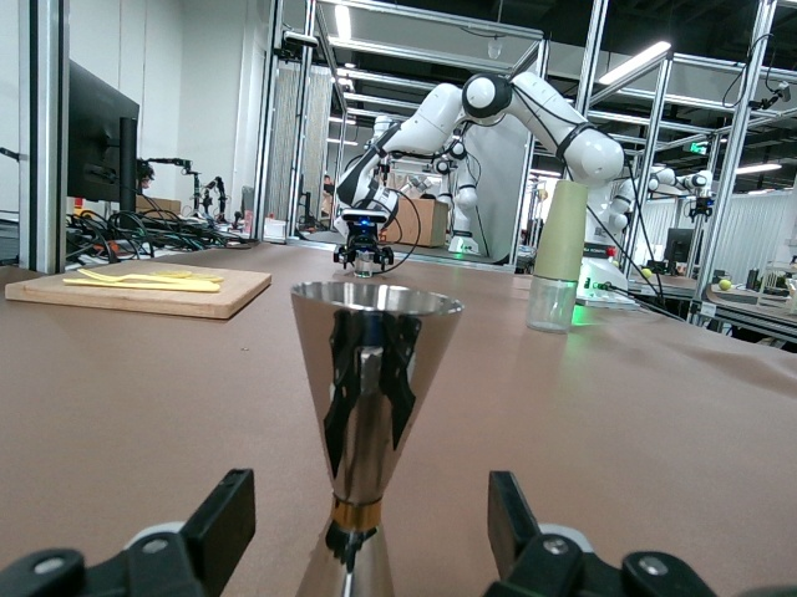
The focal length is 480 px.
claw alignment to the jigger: right: 0.4 cm; up: 5.7 cm
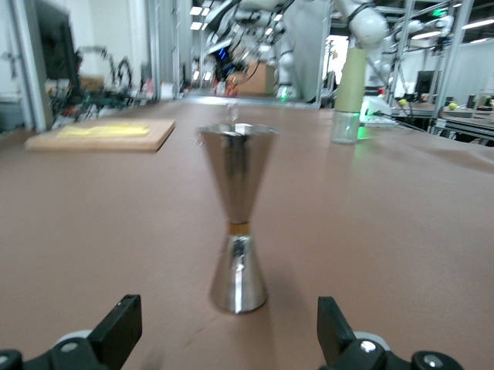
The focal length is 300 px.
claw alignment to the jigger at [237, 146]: right: 0.4 cm; up: 8.4 cm
